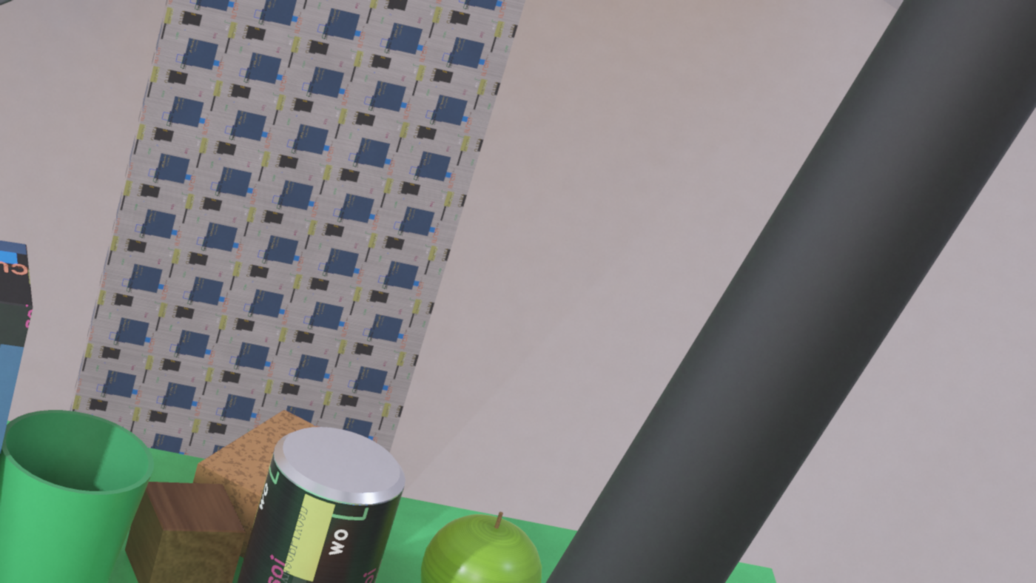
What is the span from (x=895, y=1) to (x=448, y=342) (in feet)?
7.527

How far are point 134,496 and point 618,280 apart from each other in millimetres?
2647

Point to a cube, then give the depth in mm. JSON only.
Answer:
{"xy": [185, 534], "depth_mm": 1440}

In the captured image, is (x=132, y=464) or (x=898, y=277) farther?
(x=132, y=464)

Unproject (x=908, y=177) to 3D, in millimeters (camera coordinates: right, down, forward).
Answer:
(148, -43, 991)

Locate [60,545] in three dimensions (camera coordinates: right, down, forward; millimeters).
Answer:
(-238, 132, 1356)

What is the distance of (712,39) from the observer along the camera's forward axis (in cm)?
510.7

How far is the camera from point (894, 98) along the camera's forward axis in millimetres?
986

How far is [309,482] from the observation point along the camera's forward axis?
4.594 ft

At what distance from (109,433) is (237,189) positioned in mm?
1515

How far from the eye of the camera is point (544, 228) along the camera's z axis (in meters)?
4.077

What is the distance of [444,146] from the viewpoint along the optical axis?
114.44 inches

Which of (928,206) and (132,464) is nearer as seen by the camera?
(928,206)

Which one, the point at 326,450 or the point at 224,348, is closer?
the point at 326,450

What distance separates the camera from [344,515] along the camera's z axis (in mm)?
1402

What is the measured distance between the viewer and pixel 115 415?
119.12 inches

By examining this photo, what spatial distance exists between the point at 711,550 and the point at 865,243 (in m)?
0.151

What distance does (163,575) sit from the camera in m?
1.449
